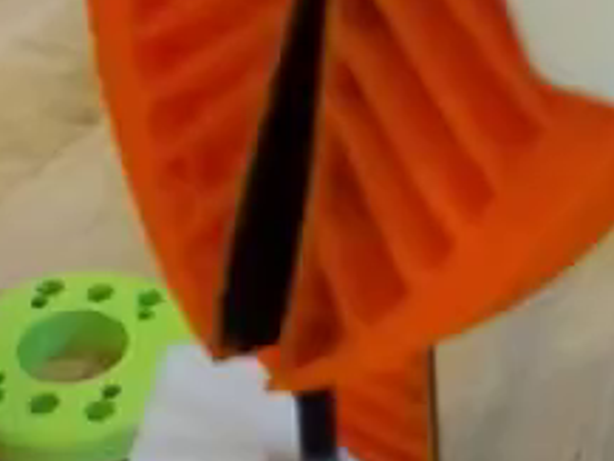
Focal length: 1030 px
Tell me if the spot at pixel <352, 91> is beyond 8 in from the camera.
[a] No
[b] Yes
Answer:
a
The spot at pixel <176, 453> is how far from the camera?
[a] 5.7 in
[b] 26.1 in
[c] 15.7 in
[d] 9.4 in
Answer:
a
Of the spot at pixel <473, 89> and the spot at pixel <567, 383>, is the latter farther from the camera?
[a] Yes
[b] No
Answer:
a
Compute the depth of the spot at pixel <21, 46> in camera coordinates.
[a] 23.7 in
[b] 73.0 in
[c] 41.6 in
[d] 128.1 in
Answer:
a
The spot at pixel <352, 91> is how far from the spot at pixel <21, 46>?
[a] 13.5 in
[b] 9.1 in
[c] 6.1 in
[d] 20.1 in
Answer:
d
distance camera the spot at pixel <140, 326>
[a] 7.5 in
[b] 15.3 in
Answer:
b
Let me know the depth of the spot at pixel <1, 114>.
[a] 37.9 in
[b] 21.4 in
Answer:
b
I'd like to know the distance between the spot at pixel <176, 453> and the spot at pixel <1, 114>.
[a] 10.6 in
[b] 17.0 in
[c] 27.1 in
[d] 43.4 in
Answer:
b
